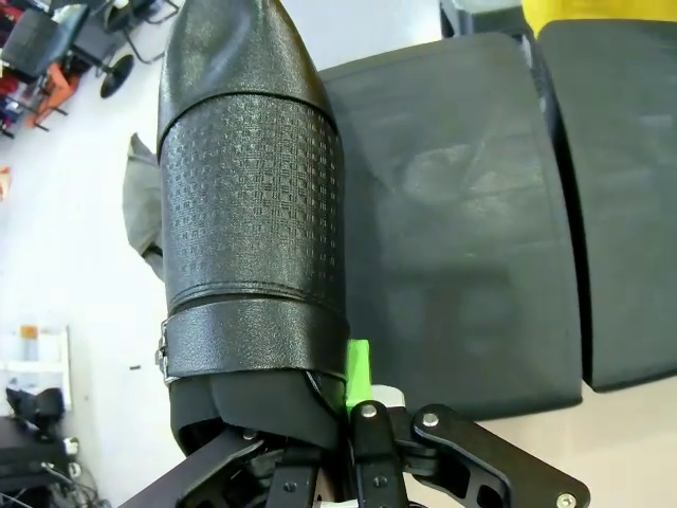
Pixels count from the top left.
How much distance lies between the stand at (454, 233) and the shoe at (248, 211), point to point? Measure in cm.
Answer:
Straight line: 16.0 centimeters.
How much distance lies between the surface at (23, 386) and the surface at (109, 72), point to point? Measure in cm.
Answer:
Straight line: 223.7 centimeters.
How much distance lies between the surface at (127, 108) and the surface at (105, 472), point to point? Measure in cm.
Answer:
Straight line: 215.9 centimeters.
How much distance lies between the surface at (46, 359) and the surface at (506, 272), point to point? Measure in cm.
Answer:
Straight line: 233.4 centimeters.
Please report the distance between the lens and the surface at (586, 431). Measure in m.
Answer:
0.250 meters, roughly.
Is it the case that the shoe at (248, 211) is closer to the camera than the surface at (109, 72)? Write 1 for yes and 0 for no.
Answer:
1
